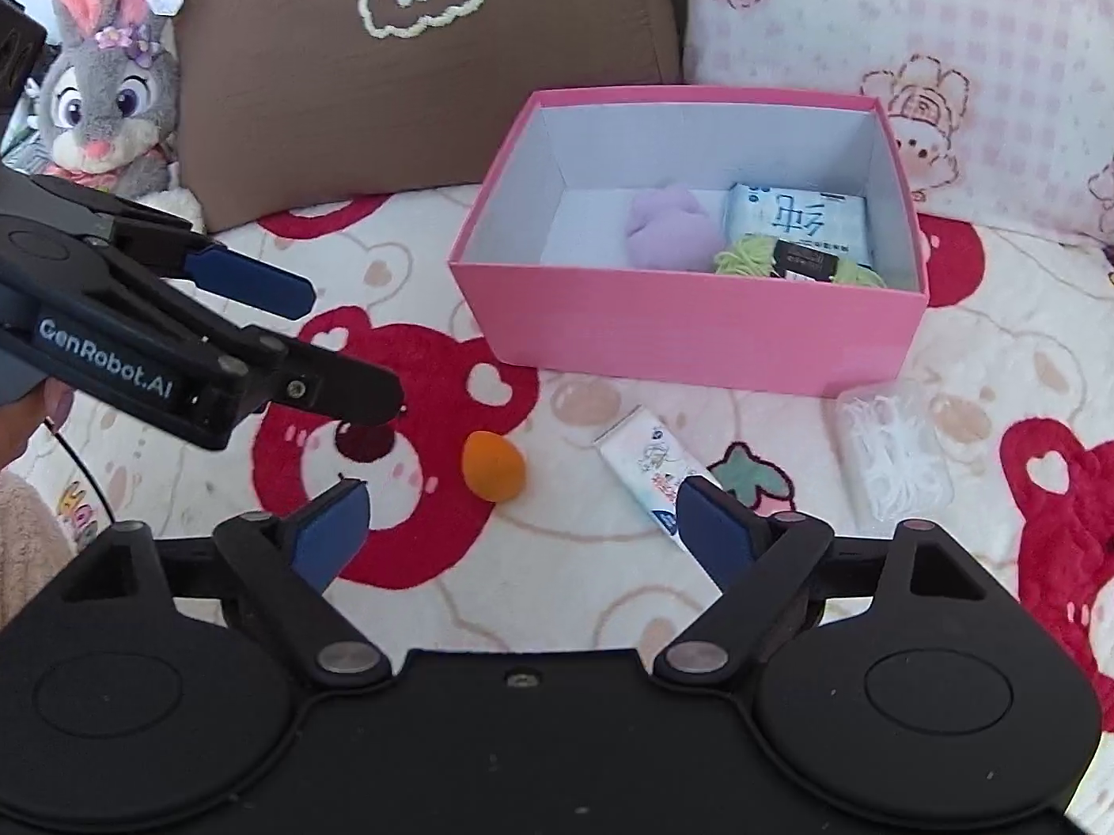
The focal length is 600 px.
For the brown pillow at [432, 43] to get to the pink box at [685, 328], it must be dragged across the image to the right.
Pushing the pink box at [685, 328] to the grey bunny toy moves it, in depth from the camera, farther
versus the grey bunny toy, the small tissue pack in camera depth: closer
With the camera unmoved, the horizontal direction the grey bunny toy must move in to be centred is right.
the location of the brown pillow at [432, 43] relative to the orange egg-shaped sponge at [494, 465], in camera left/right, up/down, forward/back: 6 cm left, 34 cm up and 9 cm forward
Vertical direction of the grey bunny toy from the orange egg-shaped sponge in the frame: up
